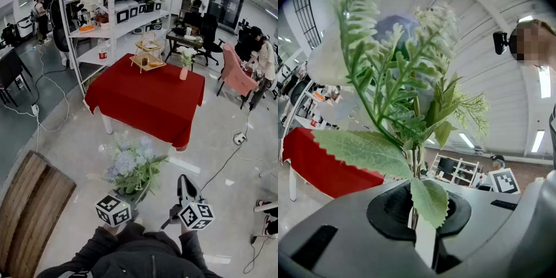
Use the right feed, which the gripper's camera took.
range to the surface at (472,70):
1.18 m
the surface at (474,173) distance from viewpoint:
3.19 m
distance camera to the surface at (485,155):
3.54 m
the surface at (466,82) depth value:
1.49 m
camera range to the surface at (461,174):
3.97 m
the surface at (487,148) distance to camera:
3.47 m
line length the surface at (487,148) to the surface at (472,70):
3.84 m
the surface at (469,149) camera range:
4.14 m
